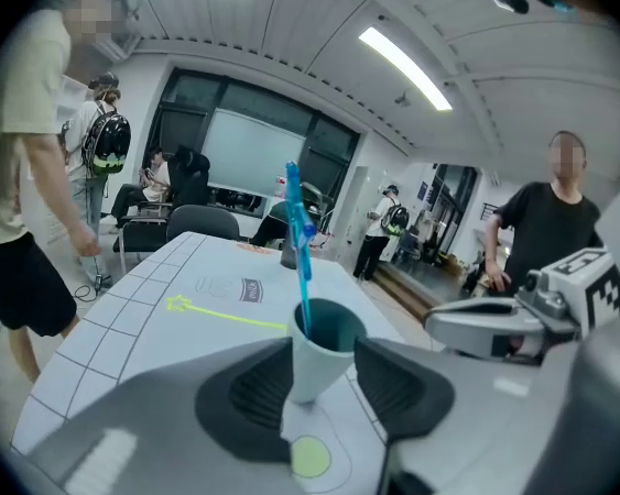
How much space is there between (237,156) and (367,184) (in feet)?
7.49

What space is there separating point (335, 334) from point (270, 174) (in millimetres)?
3145

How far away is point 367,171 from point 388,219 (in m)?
0.93

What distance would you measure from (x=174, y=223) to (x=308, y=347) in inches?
41.77

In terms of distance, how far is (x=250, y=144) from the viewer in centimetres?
256.9

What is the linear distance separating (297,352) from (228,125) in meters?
3.36

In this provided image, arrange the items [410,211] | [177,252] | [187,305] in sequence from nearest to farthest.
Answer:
[187,305] → [177,252] → [410,211]

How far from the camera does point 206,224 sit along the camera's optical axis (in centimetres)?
94.7

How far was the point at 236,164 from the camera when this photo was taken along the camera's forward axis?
262.3 cm

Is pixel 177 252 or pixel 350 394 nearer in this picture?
pixel 350 394

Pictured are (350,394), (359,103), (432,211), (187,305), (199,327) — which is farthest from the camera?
(432,211)

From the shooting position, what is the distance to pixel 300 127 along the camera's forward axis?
2713 mm

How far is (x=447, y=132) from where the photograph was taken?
6.483ft

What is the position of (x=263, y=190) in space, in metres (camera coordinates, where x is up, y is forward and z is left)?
(1.047, 2.953, 0.856)

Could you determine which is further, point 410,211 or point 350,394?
point 410,211

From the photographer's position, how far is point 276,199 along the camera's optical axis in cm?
239.3

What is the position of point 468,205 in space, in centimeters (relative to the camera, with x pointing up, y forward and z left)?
(185.8, 510.6, -651.9)

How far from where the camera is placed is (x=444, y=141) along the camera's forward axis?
2258mm

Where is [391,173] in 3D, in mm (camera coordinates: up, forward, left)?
(1626, 3187, -1731)

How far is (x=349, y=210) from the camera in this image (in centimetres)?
287.7

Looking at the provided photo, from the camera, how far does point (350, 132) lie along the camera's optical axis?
117.62 inches

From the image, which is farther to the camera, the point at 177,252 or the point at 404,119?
the point at 404,119

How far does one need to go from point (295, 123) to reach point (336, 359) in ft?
11.45
